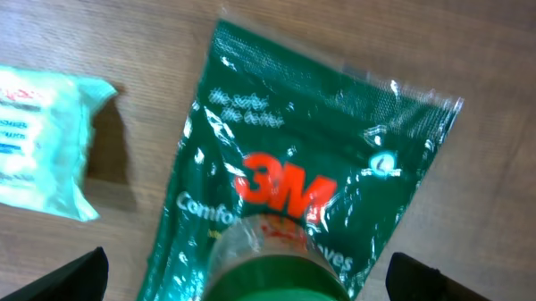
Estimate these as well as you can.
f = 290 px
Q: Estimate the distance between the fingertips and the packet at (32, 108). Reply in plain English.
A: About 13.9 cm from the packet at (32, 108).
